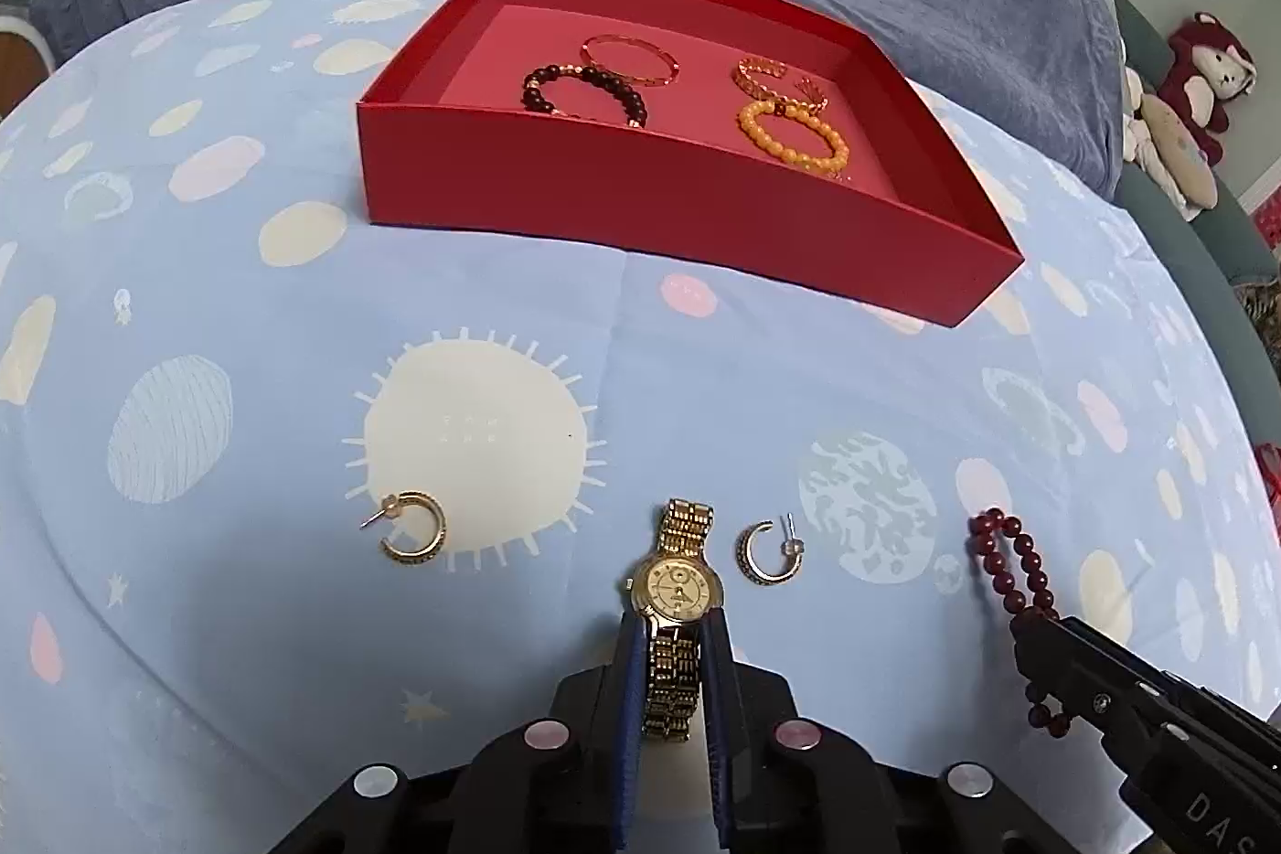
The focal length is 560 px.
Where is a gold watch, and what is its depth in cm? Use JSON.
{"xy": [672, 586], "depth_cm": 13.2}
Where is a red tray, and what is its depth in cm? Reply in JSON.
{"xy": [906, 230], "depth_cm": 16.8}
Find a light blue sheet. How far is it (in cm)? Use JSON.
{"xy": [753, 400], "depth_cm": 16.9}
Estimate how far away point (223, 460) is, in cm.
11.4
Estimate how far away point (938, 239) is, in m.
0.170
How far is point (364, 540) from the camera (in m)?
0.120
